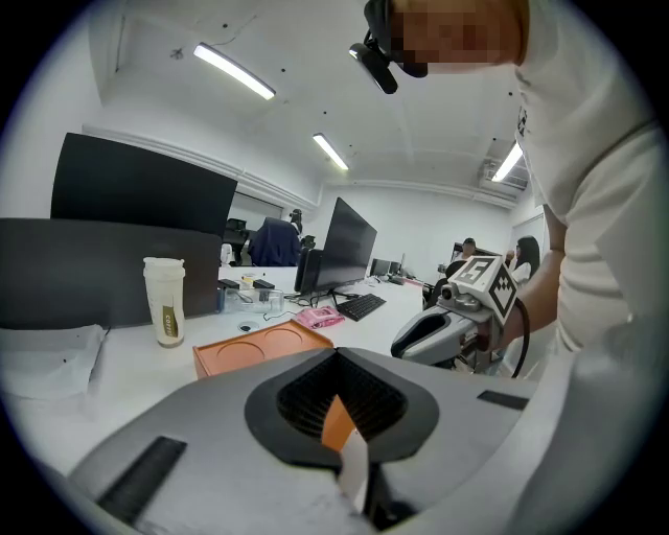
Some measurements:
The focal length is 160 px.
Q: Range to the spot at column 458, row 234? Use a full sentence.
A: Measured from the camera, the spot at column 458, row 234 is 298.6 cm away.
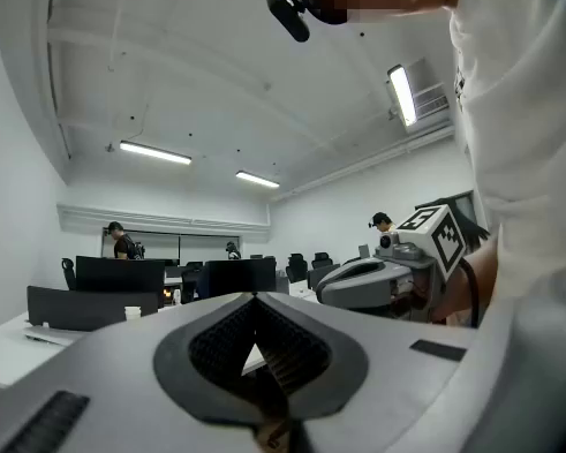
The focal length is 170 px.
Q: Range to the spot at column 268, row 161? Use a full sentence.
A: Measured from the camera, the spot at column 268, row 161 is 404.6 cm away.
